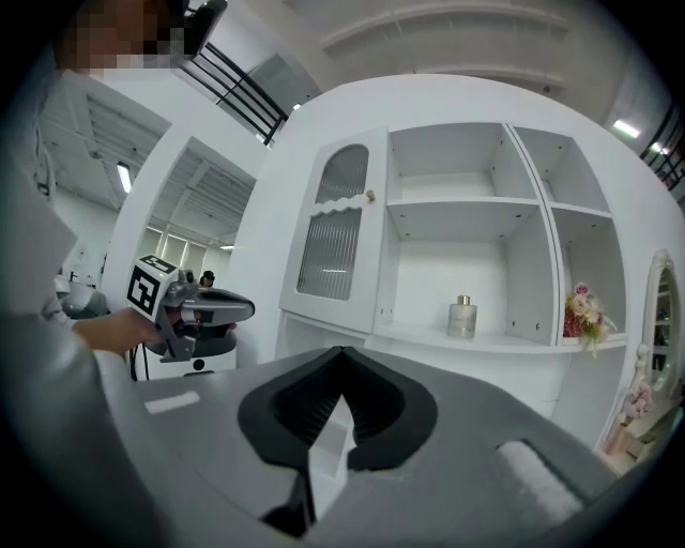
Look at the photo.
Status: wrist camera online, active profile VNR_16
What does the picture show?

A wide-angle view past a gripper's black jaws shows a white shelving unit holding a bottle and some flowers, with a person on the left holding another gripper-like device.

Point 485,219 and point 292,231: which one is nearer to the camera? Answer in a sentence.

Point 485,219 and point 292,231 differ in depth, and the closer of them is point 485,219.

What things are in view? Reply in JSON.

["white shelving unit", "cabinet door with glass panels", "glass bottle", "flowers", "mirror", "black gripper jaws", "hand-held device with a black-and-white marker", "person", "ceiling lights", "black railing"]

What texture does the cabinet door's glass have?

The glass has vertical ribbing.

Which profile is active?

The active profile is VNR_16.

